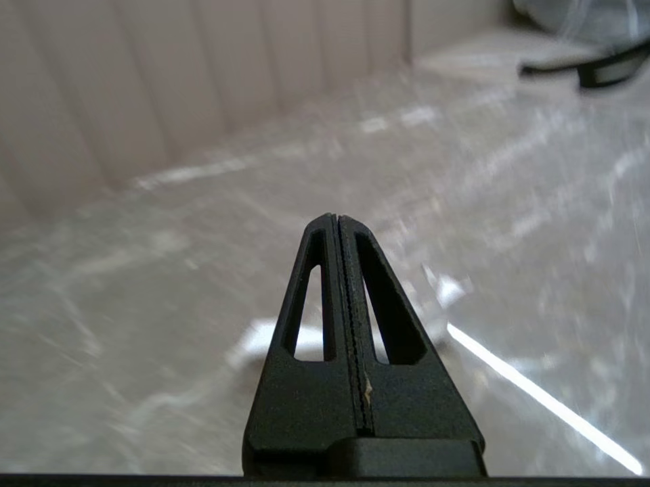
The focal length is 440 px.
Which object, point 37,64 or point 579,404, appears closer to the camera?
point 579,404

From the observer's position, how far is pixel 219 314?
1.003 feet

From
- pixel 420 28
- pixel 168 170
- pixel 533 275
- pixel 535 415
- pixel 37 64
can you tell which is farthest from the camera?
pixel 420 28

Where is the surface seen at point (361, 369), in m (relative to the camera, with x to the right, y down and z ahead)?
(0.006, 0.022, 0.075)

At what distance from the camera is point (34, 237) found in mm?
417

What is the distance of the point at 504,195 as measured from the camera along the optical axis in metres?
0.38

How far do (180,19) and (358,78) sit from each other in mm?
265

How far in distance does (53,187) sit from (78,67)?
0.12 m

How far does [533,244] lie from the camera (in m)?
0.32

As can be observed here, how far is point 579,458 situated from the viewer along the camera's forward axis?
208 millimetres

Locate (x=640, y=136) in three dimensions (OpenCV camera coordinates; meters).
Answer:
(0.291, -0.099, 0.422)

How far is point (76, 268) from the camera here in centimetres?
36.8

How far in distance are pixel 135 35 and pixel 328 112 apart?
23.8cm

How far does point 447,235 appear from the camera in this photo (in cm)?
34.5

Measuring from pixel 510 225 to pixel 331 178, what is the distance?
16.9cm

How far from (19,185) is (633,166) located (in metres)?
0.57

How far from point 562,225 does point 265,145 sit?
317 mm

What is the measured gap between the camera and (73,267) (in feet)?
1.22

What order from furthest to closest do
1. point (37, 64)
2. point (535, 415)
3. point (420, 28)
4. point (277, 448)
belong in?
point (420, 28) > point (37, 64) > point (535, 415) > point (277, 448)

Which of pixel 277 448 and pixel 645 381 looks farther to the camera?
pixel 645 381

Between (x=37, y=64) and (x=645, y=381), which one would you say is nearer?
(x=645, y=381)

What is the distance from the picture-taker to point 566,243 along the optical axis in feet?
1.05

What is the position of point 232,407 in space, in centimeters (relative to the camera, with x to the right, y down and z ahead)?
(-5.3, 9.4, 24.8)
